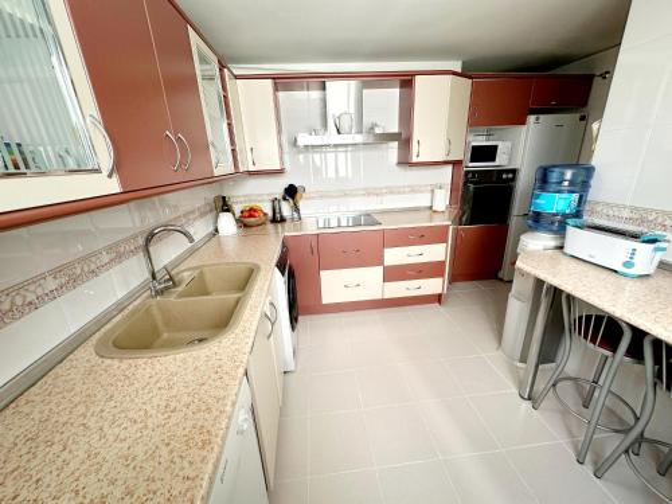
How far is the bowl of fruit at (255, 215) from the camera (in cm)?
234.2
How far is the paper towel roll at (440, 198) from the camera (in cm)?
255.3
